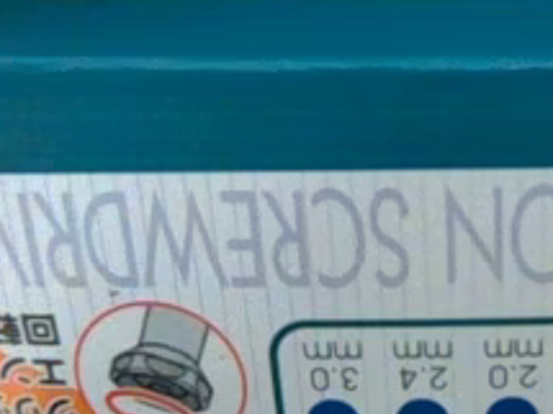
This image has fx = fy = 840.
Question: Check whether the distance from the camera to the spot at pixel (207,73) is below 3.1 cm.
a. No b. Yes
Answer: a

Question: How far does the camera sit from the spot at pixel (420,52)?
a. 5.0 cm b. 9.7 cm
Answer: a

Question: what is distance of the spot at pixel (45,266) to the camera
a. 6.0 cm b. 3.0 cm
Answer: a

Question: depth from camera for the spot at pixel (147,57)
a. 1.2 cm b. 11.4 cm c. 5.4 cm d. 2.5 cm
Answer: c

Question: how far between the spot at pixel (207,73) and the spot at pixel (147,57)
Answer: 0.4 cm.

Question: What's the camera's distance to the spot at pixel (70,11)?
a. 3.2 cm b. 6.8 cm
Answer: b

